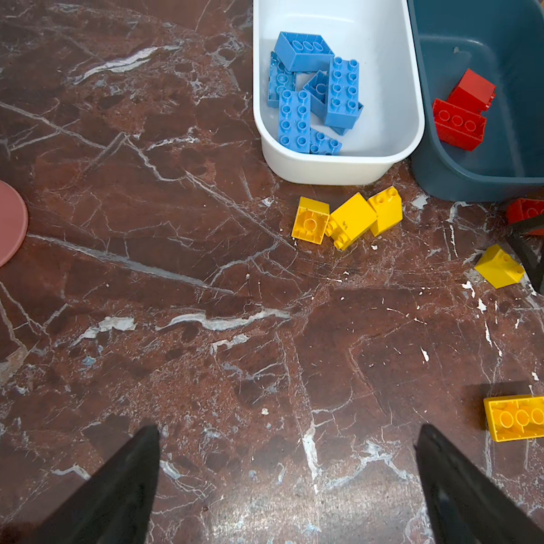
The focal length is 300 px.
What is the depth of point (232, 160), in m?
0.333
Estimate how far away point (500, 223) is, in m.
0.349
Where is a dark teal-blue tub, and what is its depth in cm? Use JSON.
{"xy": [490, 36], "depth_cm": 39.2}
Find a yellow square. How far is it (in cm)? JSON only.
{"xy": [311, 216], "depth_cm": 30.2}
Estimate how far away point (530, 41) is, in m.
0.355
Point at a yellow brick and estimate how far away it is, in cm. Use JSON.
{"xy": [499, 269], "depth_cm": 30.6}
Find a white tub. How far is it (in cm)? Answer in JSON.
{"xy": [363, 29], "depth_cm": 38.1}
